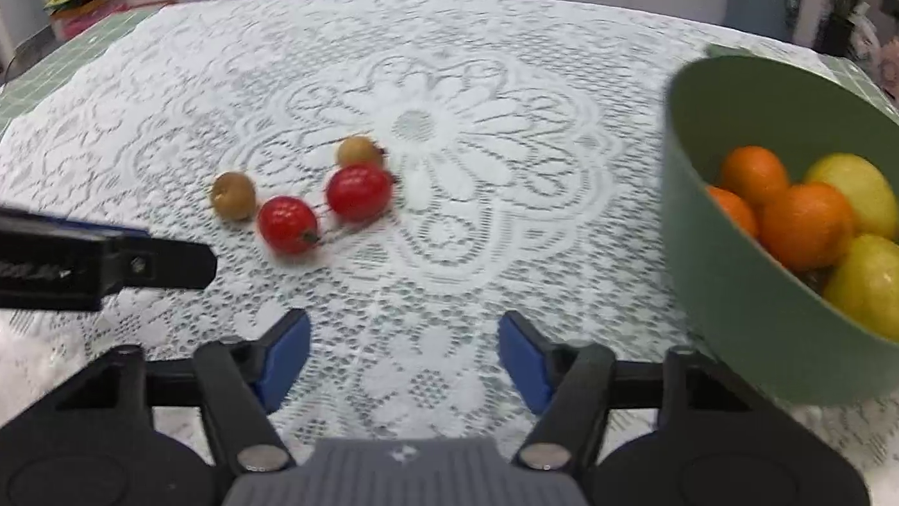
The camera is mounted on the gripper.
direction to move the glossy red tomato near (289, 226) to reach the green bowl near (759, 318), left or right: right
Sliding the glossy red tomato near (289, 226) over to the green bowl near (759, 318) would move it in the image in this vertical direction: down.
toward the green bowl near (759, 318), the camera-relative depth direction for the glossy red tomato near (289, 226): closer
